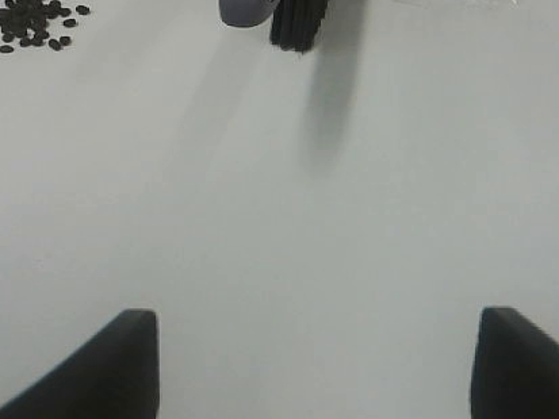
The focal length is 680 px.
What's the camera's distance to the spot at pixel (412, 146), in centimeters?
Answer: 45.3 cm
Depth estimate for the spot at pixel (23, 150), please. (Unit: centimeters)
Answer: 46.8 cm
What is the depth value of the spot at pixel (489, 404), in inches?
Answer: 4.4 in
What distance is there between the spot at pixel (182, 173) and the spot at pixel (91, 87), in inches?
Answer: 4.5 in
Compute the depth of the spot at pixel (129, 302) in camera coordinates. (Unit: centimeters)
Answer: 39.3 cm
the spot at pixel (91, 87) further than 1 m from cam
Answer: no
